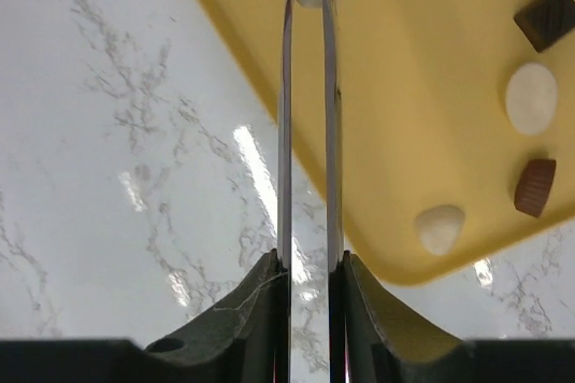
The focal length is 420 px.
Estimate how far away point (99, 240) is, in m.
0.343
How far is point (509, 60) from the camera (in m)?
0.247
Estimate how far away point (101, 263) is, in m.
0.350
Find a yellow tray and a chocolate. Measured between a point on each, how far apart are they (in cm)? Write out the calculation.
Yellow tray: pixel (433, 44), depth ≈ 25.2 cm
Chocolate: pixel (534, 186), depth ≈ 24.8 cm
Gap in the image plane ≈ 10.4 cm
Depth gap = 25.2 - 24.8 = 0.4 cm
Straight-line distance = sqrt(gap in the image plane^2 + depth gap^2) = sqrt(10.4^2 + 0.4^2) = 10.4 cm
